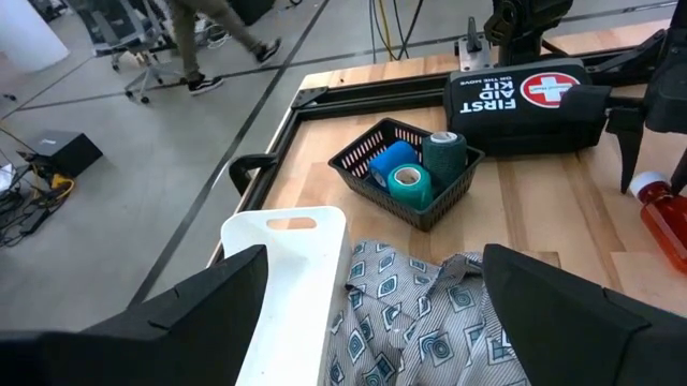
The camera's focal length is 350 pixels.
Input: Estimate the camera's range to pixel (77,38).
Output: Close to 516.3 centimeters.
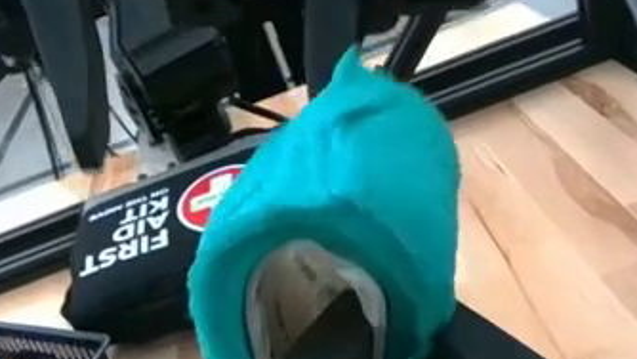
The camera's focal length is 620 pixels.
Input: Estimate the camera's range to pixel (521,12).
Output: Close to 64.0 centimeters.
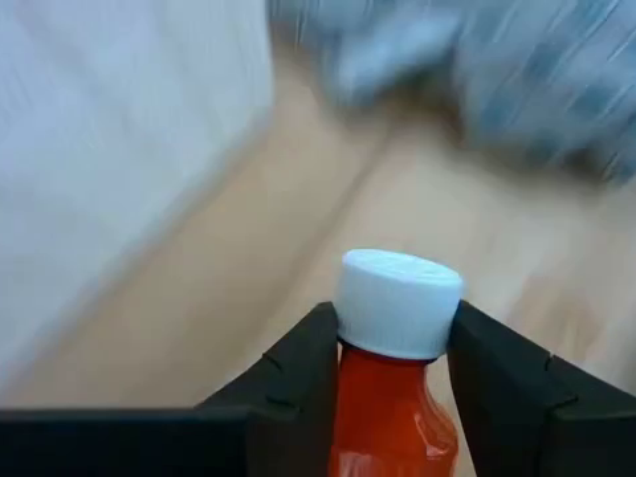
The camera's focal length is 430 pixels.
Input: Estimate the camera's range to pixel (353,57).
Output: Close to 21.3 centimeters.
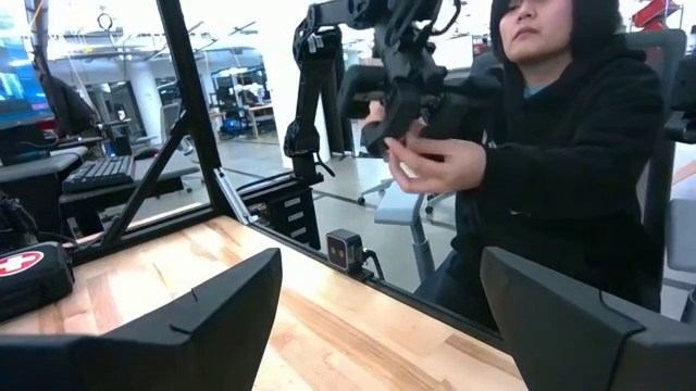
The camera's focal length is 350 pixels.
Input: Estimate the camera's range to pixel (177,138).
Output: Close to 70.7 centimeters.
